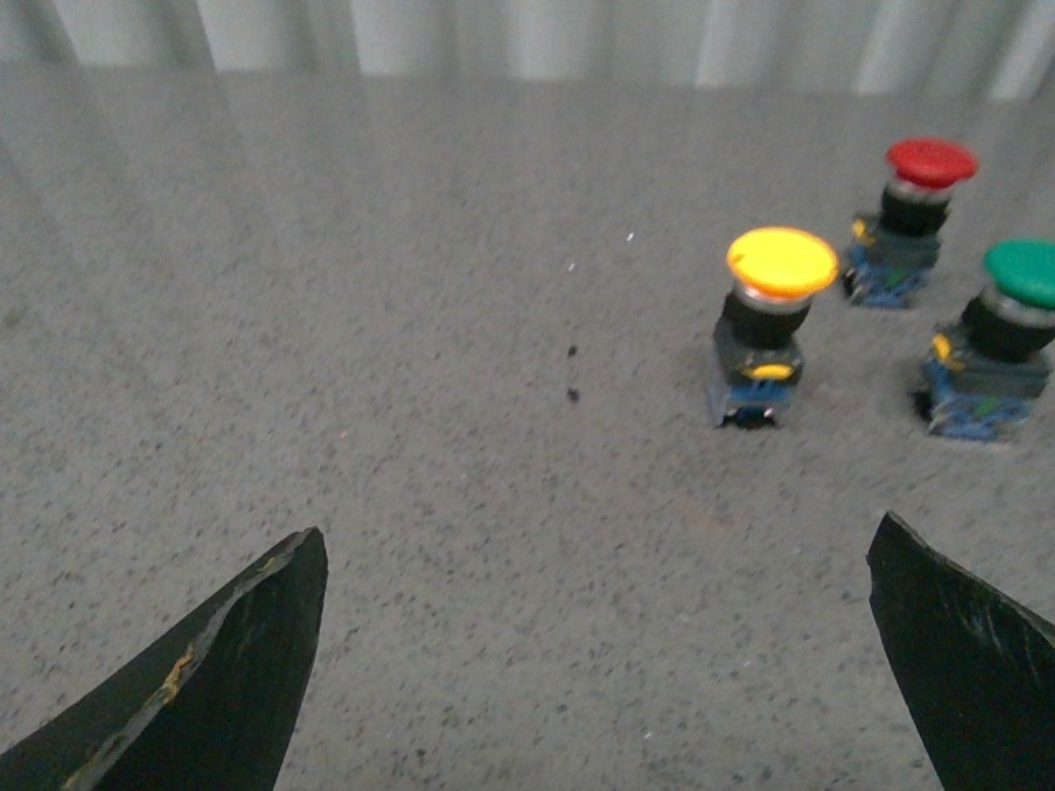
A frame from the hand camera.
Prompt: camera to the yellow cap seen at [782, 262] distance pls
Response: Close to 23.4 centimeters.

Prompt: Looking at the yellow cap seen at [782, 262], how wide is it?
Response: 3.8 centimeters

